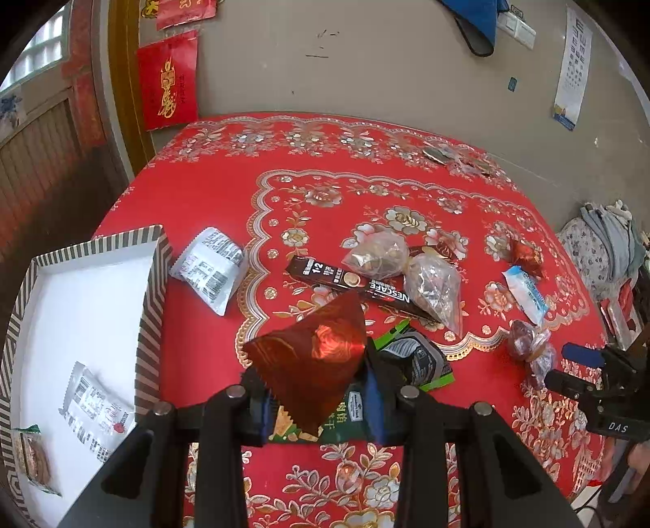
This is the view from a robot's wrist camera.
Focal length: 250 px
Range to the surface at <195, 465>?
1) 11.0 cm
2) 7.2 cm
1) 11.0 cm
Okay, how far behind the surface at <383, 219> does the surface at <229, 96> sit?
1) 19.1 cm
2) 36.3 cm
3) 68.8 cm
1) 19.1 cm
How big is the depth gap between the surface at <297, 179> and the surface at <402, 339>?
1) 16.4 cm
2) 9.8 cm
1) 16.4 cm
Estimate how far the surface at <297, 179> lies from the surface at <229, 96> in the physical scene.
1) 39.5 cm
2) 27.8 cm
1) 39.5 cm
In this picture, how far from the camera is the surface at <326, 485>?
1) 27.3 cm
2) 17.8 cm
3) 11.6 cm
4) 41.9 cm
3) 11.6 cm
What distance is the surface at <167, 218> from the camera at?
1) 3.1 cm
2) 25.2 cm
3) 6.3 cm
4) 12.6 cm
2) 25.2 cm
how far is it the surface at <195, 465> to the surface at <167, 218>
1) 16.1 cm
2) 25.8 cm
2) 25.8 cm
